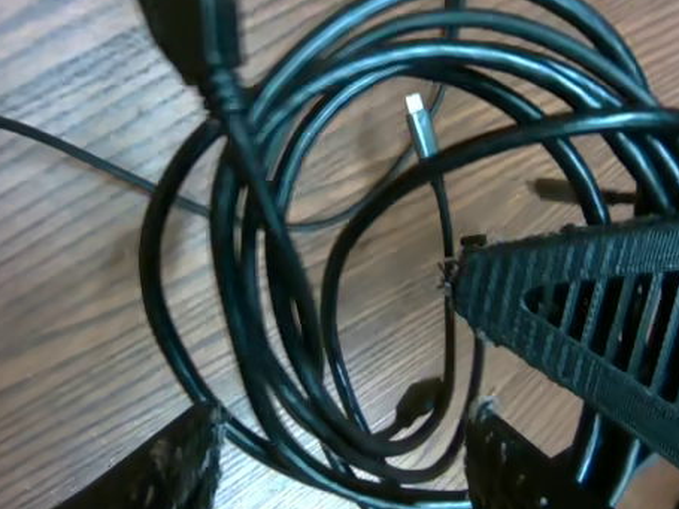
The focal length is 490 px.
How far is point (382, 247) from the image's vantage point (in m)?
0.263

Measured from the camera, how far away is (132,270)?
21.2 centimetres

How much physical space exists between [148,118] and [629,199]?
320 millimetres

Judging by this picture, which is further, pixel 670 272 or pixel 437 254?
pixel 437 254

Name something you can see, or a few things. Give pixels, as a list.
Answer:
- small silver plug (421,126)

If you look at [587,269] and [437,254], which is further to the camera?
[437,254]

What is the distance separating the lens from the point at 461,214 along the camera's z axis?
11.24 inches

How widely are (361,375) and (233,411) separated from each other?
70 mm

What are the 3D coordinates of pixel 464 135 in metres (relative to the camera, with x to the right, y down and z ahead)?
(0.074, -0.070, 0.283)

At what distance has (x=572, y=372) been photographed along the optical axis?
102 millimetres

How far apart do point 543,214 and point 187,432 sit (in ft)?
0.941

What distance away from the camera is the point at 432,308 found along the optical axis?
0.278 metres

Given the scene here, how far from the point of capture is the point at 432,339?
279 mm

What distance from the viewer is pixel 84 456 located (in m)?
0.207

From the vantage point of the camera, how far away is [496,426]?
0.081 m

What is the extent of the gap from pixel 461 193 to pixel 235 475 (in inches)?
7.67

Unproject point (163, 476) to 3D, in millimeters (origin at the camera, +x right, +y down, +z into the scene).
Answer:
(-24, 31, 67)

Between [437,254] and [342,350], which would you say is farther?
[437,254]
